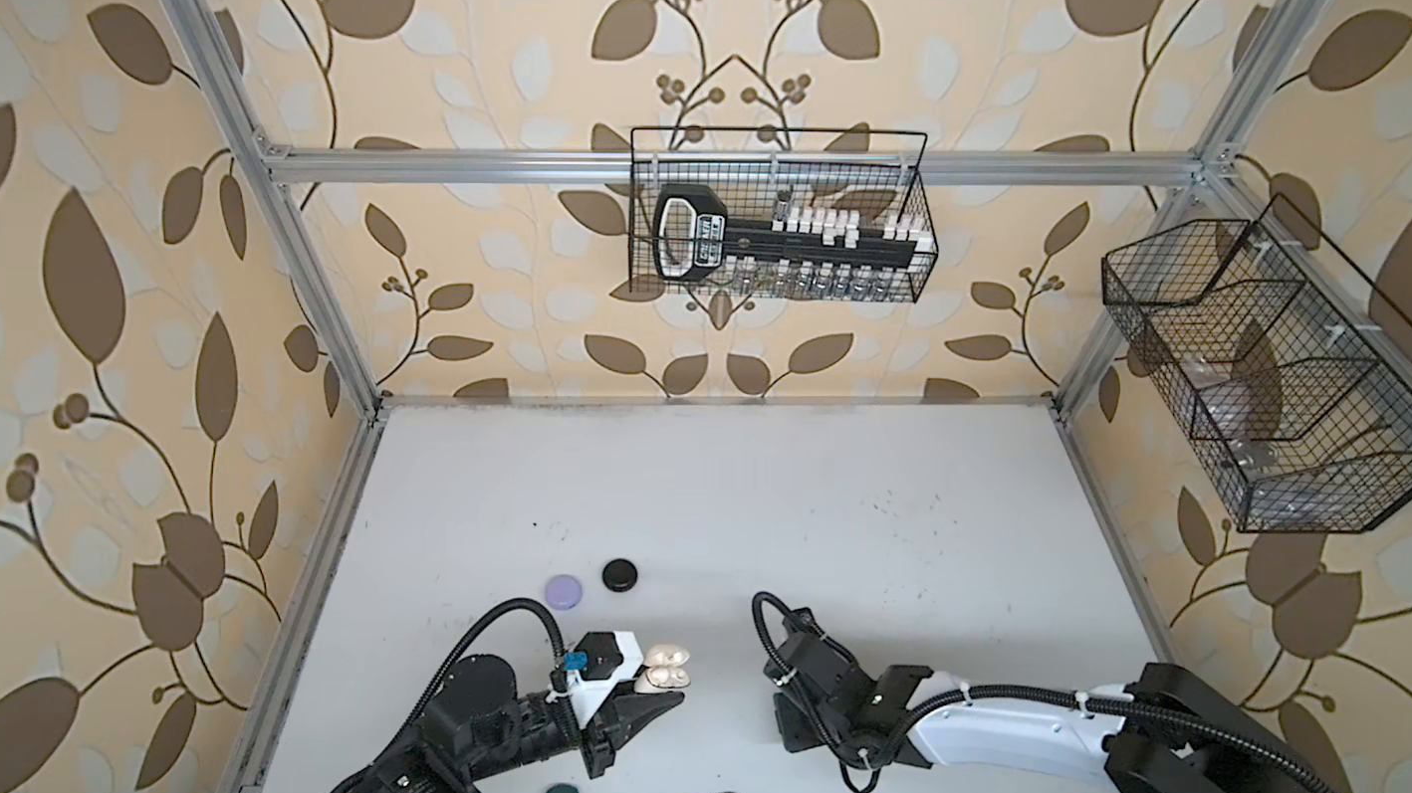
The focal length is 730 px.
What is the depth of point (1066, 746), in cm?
49.4
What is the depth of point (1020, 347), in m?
1.182
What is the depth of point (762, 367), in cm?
121.6
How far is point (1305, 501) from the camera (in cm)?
65.3
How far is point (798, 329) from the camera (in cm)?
114.8
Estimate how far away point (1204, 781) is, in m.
0.474
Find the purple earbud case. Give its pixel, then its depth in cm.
(564, 592), 99.1 cm
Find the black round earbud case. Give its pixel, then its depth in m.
(618, 575), 1.003 m
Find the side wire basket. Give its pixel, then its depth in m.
(1267, 353), 0.812 m
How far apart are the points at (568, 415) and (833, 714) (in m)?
0.707
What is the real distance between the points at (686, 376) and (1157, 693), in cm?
86.0
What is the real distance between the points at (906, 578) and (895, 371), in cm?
37.0
